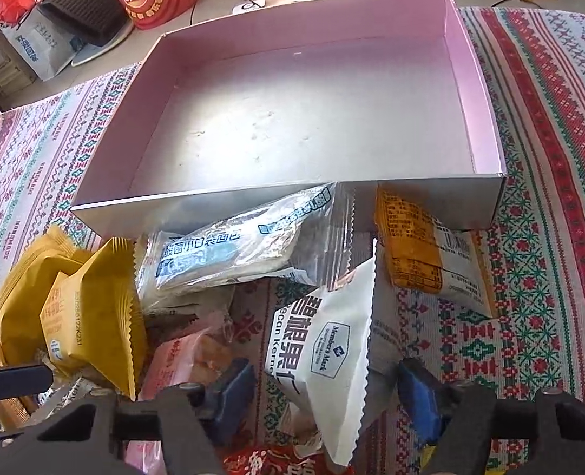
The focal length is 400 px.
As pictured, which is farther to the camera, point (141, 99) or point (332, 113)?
point (141, 99)

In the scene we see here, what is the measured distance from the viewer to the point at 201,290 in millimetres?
194

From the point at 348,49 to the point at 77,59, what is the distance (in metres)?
1.378

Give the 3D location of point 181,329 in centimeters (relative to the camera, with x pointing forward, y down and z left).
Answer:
(20.0, 4.7, 5.8)

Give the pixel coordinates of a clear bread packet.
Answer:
(240, 251)

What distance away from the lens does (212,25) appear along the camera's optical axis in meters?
0.315

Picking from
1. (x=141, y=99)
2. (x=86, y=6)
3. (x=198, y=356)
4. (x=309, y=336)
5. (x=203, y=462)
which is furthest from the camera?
(x=86, y=6)

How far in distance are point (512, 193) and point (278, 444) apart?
18.5 centimetres

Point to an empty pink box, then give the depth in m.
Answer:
(484, 111), 0.194 m

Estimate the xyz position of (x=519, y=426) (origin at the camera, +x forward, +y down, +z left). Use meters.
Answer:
(0.074, 0.042, -0.051)

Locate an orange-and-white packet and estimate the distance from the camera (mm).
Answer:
(425,251), 161 mm

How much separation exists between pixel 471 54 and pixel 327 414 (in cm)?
21.7

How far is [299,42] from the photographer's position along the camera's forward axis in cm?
32.4

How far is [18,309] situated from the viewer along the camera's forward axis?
22.6 centimetres

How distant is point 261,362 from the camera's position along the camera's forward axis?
7.72 inches

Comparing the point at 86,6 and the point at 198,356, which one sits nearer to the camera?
the point at 198,356

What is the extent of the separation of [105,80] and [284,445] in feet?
1.380

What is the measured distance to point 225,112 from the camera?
305 millimetres

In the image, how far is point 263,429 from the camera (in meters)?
0.178

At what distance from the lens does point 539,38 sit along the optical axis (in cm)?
27.3
